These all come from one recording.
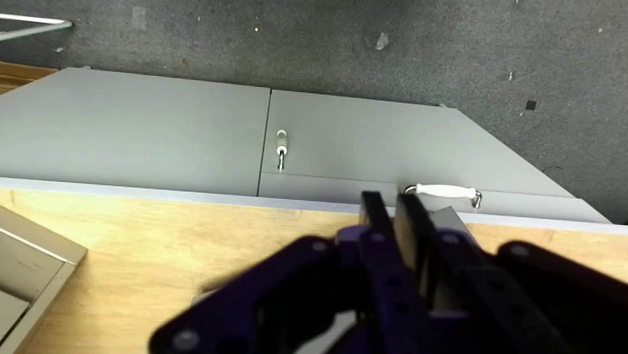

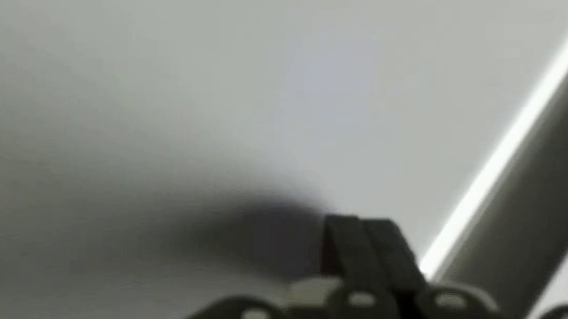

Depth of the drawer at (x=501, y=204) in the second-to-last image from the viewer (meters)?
0.77
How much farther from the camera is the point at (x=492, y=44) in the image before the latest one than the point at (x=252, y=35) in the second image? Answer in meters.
1.36
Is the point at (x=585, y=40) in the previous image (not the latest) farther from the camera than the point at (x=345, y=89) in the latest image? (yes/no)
yes
